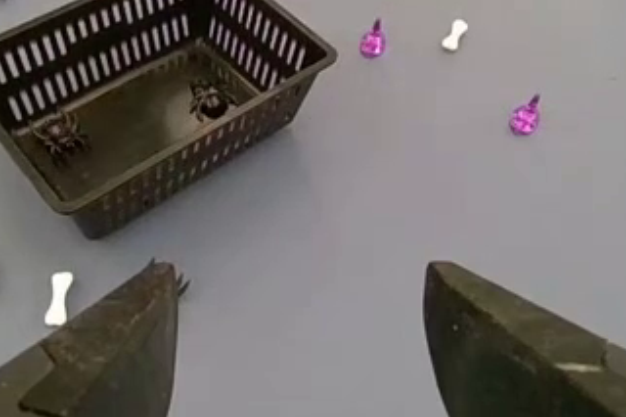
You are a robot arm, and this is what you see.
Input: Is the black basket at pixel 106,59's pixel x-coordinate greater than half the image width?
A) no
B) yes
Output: A)
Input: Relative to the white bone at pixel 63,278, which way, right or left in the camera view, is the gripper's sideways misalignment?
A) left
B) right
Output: B)
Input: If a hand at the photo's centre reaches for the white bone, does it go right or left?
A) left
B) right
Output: A)
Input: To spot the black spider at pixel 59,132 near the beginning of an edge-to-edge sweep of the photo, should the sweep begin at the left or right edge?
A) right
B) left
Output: B)
